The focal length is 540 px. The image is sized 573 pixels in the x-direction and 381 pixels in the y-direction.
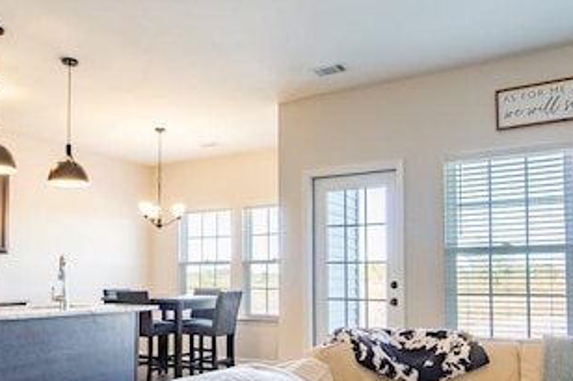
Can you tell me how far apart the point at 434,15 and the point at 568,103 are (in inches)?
48.6

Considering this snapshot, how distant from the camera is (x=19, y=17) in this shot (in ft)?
11.5

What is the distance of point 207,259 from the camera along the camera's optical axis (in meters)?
7.33

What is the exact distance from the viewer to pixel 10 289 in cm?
582

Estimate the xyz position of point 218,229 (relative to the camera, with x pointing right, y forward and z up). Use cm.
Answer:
(-92, 729, -55)

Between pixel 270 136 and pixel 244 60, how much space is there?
7.30ft

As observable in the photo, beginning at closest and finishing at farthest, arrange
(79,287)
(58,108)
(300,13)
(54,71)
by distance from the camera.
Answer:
(300,13) → (54,71) → (58,108) → (79,287)

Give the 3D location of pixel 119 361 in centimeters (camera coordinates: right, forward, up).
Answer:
(-136, 425, -140)

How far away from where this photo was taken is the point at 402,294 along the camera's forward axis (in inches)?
173

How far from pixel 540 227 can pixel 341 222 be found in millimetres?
1582

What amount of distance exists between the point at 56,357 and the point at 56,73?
7.29 feet

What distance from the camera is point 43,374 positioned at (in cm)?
357

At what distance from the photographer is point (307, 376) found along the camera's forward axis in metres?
2.28

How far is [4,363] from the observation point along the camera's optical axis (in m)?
3.32

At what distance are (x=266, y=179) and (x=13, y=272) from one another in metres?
3.16

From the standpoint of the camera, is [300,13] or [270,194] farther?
[270,194]

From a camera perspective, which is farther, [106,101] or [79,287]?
[79,287]

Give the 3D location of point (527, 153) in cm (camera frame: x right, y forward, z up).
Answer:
(175, 410, 25)

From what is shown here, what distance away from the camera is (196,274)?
740 cm

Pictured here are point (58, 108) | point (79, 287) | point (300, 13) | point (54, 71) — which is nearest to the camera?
point (300, 13)

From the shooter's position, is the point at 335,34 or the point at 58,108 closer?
the point at 335,34

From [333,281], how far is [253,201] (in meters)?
2.51

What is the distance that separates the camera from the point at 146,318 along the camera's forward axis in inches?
218
